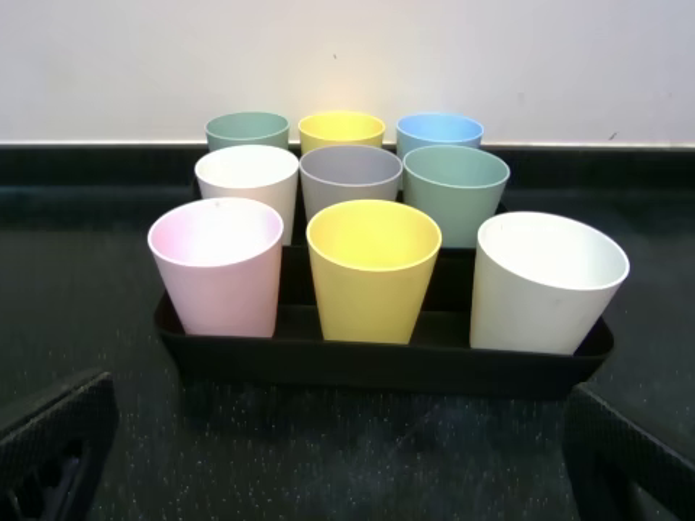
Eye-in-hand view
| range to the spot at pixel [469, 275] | 13.1 inches |
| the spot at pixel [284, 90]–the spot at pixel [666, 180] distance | 15.8 inches |
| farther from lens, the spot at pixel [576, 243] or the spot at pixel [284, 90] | the spot at pixel [284, 90] |
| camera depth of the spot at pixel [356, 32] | 17.2 inches |
